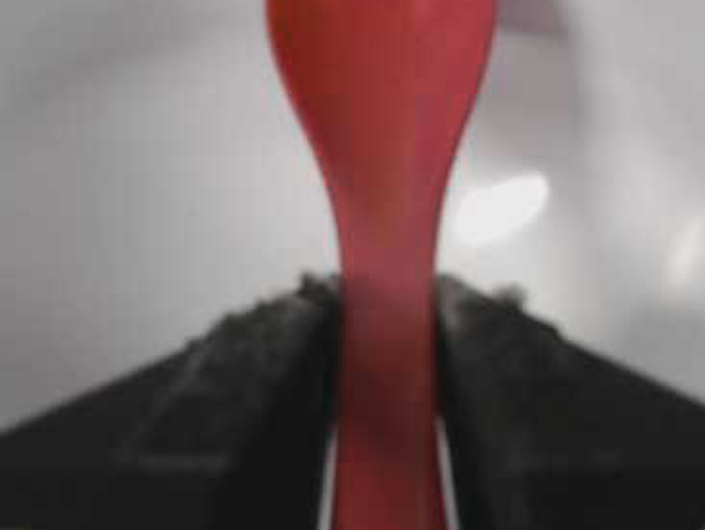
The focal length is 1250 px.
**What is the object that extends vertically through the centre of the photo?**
A spoon-like utensil

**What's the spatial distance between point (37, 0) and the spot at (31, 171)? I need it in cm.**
That's roughly 3.0 cm.

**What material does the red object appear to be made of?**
It appears to be made of smooth plastic.

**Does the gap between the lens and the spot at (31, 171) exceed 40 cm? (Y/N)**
N

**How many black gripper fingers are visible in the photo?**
Two

